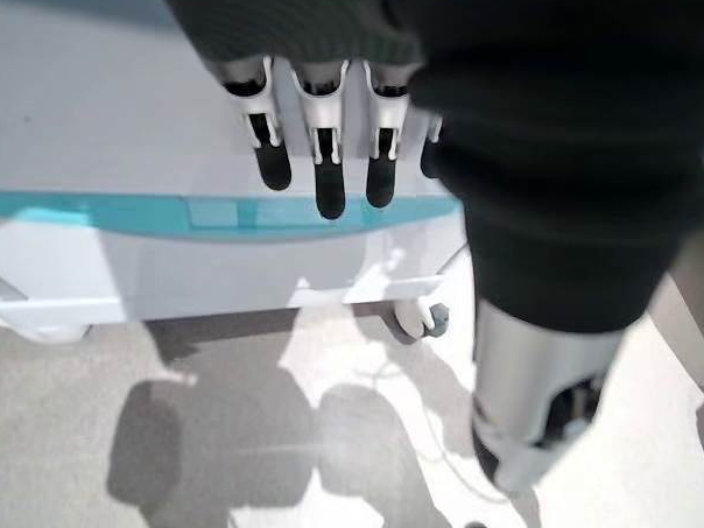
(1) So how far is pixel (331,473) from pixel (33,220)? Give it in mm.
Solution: 447mm
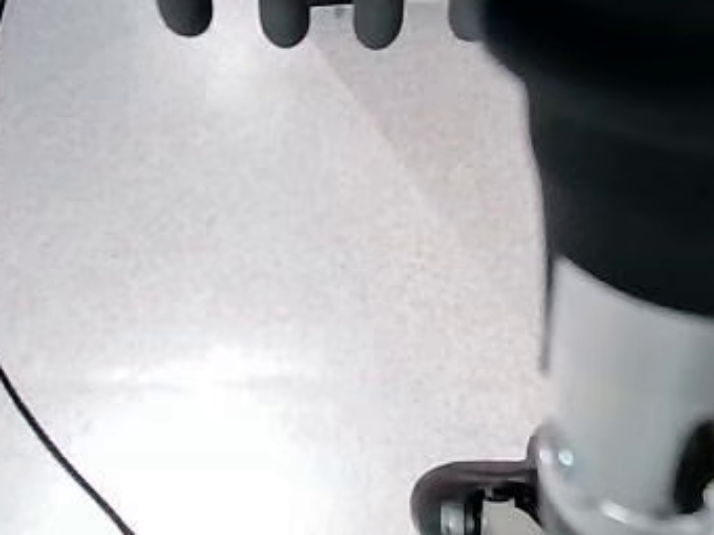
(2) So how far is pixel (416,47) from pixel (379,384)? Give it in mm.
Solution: 323mm
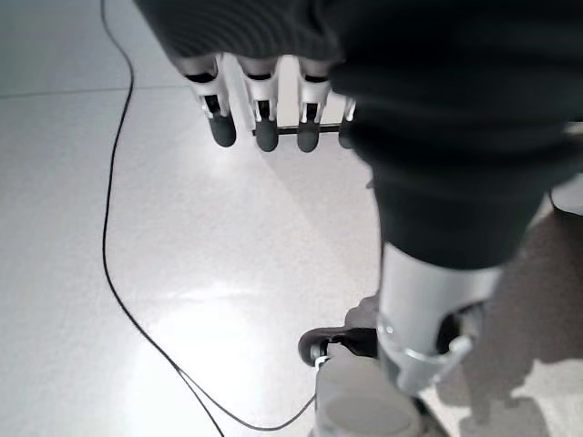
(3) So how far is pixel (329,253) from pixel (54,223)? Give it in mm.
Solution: 601mm
